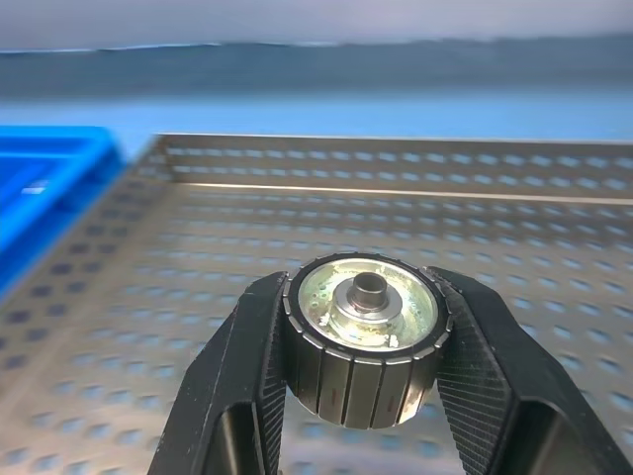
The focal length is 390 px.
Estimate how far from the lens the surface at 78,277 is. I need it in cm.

~23.7 cm

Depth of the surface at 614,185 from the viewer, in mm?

~258 mm

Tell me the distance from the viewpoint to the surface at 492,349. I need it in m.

~0.064 m

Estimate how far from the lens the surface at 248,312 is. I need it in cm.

~7.4 cm

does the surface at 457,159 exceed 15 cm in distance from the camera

yep

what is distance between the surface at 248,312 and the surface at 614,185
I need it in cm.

~28.8 cm

